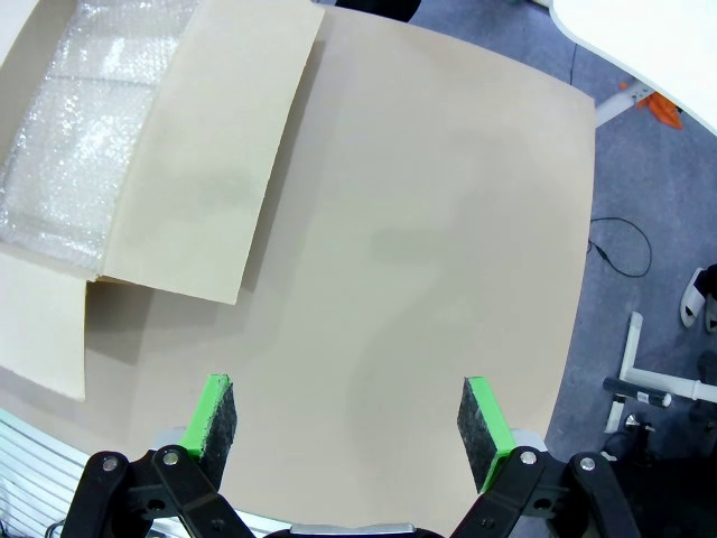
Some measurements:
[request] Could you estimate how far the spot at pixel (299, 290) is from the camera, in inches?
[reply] ~16.1 in
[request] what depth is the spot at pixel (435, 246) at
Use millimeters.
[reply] ~423 mm
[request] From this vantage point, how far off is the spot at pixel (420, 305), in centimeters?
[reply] ~41.9 cm
